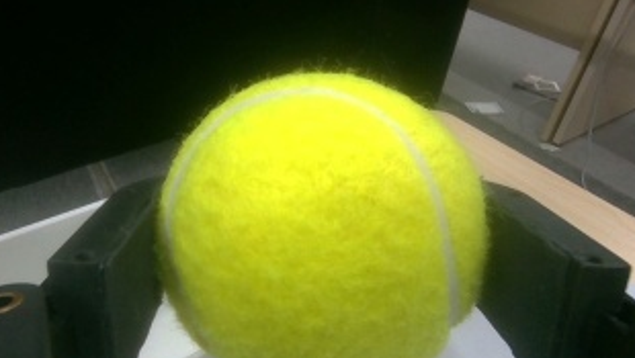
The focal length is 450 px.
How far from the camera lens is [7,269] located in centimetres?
18.2

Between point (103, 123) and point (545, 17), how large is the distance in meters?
1.447

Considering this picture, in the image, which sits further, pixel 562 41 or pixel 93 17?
pixel 562 41

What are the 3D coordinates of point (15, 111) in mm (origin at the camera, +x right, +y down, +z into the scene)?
(-708, -158, 976)

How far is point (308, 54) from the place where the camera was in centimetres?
130.5

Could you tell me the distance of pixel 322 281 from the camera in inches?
2.48

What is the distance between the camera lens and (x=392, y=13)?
1.288m

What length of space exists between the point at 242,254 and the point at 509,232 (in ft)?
0.149

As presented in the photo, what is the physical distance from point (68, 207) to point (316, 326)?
4.459 feet

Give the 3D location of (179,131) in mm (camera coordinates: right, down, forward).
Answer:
(-407, -138, 1275)

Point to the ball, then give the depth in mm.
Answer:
(322, 236), 62 mm

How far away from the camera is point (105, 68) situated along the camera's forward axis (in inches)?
40.29

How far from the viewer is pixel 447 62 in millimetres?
1332

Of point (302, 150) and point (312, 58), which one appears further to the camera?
point (312, 58)

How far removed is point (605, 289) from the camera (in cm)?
6.7

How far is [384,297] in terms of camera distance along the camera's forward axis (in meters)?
0.066

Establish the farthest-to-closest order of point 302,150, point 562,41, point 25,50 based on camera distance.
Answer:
point 562,41 > point 25,50 > point 302,150

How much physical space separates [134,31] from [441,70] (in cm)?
85.9
